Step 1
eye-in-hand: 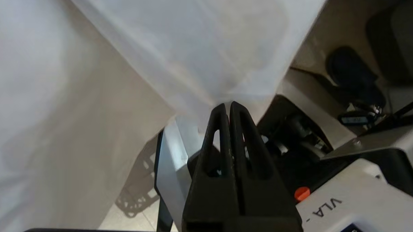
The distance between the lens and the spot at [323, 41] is 28 inches.
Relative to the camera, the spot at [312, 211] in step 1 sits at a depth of 10 inches.
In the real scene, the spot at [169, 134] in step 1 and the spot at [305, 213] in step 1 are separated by 12 inches, point to point.
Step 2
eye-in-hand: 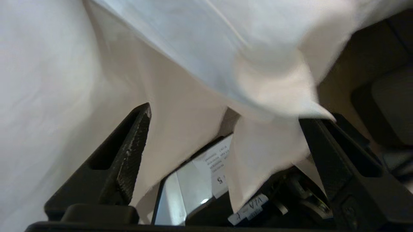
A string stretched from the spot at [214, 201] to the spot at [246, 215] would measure 3 inches.
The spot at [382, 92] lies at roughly 26 inches from the camera.
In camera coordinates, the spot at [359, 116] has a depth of 30 inches.
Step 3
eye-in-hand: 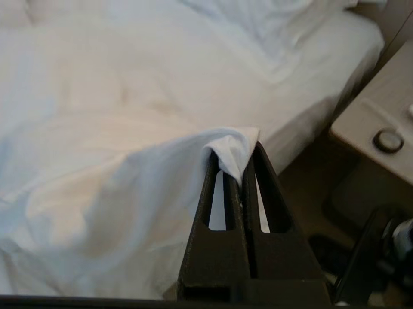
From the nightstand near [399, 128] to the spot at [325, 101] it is 7 inches.
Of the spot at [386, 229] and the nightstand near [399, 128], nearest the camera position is the spot at [386, 229].
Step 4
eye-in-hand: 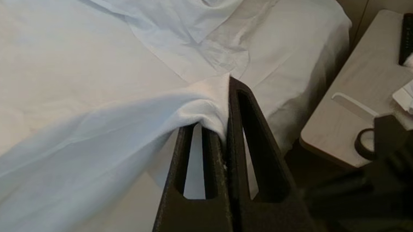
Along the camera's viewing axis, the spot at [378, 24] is 34 inches out.
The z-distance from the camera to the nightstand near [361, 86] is 29 inches.
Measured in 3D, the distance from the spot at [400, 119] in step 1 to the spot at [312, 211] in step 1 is 7 inches.
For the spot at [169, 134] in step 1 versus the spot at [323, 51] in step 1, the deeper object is the spot at [323, 51] in step 1.
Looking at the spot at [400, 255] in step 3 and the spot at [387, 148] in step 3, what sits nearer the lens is the spot at [400, 255] in step 3.
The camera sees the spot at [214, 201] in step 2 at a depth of 18 inches.
